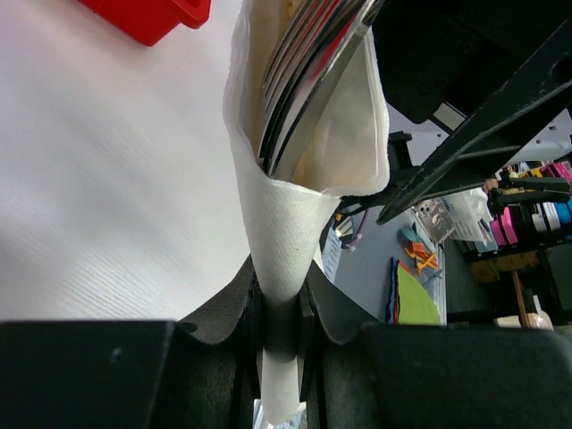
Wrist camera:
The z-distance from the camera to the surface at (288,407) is 4.7 inches.
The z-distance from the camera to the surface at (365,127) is 3.4 inches.
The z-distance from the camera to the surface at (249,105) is 3.4 inches.
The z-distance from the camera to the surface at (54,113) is 10.6 inches.
